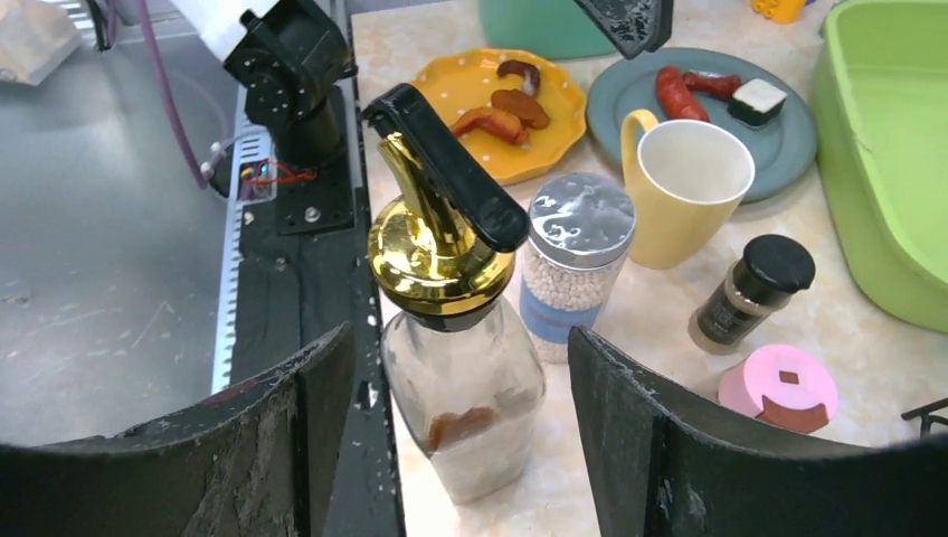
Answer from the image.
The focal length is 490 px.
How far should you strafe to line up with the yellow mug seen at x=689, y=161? Right 17.3 cm
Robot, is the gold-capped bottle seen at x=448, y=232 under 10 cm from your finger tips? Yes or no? Yes
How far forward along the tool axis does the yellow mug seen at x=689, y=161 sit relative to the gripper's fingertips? About 22.8 cm
